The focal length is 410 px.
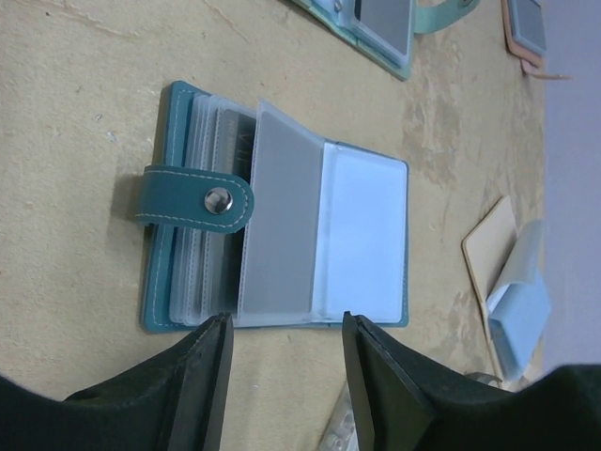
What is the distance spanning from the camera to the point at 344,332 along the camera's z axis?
0.481ft

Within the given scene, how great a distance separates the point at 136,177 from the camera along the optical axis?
16.2 cm

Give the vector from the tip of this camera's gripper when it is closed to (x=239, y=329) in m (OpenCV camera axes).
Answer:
(-0.024, 0.011, 0.046)

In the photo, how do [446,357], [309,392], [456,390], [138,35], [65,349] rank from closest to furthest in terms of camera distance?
[456,390] < [65,349] < [138,35] < [309,392] < [446,357]

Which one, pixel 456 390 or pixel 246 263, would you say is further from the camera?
pixel 246 263

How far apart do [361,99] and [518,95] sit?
279 mm

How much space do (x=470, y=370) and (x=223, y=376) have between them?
0.286 metres

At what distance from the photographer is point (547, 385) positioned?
36 millimetres

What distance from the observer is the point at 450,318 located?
32.5 centimetres

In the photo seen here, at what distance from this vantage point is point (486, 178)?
381 mm

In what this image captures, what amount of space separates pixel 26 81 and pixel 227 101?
0.073 meters

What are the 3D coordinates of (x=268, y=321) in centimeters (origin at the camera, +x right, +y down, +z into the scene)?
(-1.4, 4.2, 17.8)

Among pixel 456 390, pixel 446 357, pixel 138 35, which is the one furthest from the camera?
pixel 446 357

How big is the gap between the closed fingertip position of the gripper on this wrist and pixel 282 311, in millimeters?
39

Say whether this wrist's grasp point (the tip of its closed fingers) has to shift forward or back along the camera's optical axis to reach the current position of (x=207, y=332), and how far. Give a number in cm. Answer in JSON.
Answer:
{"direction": "back", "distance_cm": 3.3}

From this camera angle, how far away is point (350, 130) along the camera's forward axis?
253mm

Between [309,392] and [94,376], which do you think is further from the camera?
[309,392]

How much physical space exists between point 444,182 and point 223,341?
0.842 feet

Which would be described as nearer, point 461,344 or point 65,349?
point 65,349

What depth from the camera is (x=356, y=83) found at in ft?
0.847

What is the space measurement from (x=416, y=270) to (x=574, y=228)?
0.939 ft

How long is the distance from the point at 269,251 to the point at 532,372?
392 millimetres

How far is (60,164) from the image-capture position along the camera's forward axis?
0.143m

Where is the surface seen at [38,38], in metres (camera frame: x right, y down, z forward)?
(-0.092, -0.065, 0.141)

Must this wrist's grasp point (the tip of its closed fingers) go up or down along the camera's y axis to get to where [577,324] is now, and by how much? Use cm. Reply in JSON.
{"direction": "down", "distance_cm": 7.1}

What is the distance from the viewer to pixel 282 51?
21.7 centimetres

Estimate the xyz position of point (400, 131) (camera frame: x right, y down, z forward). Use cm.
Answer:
(7.0, -6.6, 28.9)
